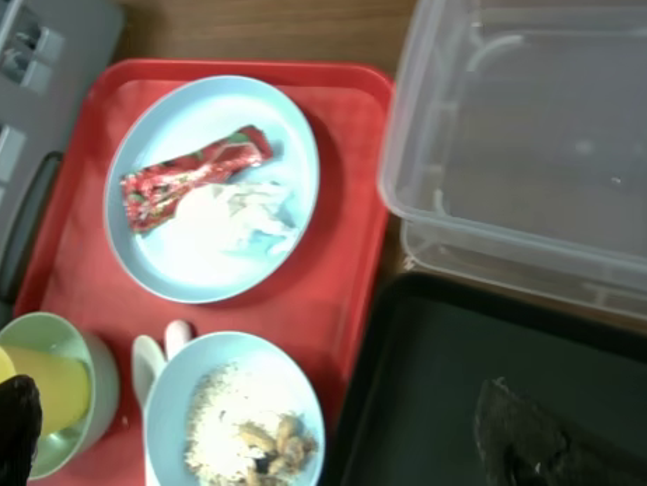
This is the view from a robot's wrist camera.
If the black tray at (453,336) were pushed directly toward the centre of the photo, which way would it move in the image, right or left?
left
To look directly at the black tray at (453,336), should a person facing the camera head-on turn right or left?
left
